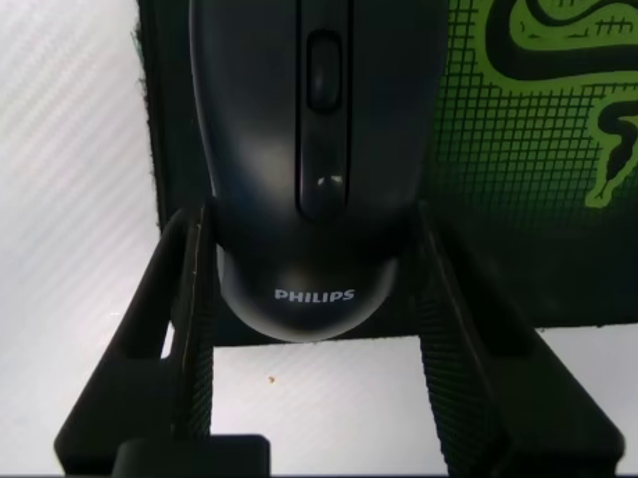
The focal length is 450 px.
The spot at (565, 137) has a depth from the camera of 16.4 centimeters.
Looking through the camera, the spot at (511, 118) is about 15.7 centimeters away.
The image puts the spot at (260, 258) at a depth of 10.7 centimeters.
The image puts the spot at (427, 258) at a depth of 10.1 centimeters.
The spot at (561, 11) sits 14.5 centimeters from the camera.
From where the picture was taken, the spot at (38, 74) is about 12.5 centimeters away.
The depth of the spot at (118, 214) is 14.7 centimeters.
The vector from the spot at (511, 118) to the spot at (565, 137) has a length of 2.2 centimeters.
